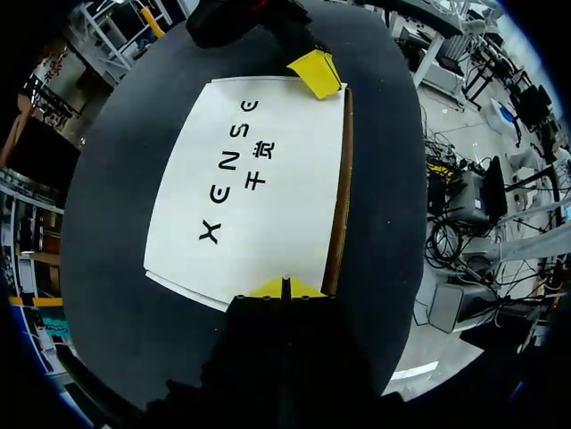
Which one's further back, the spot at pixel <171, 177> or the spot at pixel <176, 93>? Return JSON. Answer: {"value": "spot at pixel <176, 93>"}
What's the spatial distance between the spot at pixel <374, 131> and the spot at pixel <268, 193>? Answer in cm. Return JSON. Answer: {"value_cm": 13.1}
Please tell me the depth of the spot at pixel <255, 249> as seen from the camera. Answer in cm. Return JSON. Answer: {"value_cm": 11.0}
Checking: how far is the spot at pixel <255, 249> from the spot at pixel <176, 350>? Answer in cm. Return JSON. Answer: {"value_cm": 16.6}
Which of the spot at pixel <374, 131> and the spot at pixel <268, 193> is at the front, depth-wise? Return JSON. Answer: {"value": "spot at pixel <268, 193>"}
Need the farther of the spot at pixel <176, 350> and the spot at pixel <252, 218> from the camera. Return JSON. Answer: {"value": "spot at pixel <176, 350>"}
